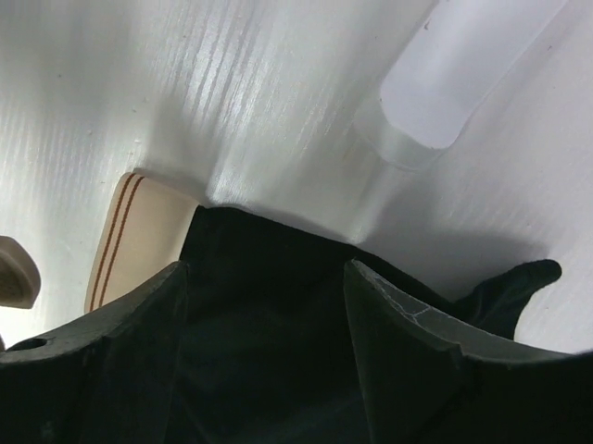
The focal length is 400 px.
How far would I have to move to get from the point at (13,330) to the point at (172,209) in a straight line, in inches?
The estimated distance from the point at (172,209) to the point at (13,330) is 5.0 inches.
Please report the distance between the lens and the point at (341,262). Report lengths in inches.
Measured from the camera, the point at (341,262) is 6.6 inches away.
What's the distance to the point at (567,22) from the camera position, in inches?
In this image, the depth of the point at (567,22) is roughly 5.2 inches.
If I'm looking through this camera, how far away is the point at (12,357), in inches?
The camera is separated from the point at (12,357) by 2.3 inches.
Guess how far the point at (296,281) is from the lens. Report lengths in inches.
Along the camera's viewing axis, the point at (296,281) is 6.8 inches out.
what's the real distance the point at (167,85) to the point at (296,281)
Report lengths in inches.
The point at (296,281) lies at a distance from the point at (167,85) of about 3.8 inches.
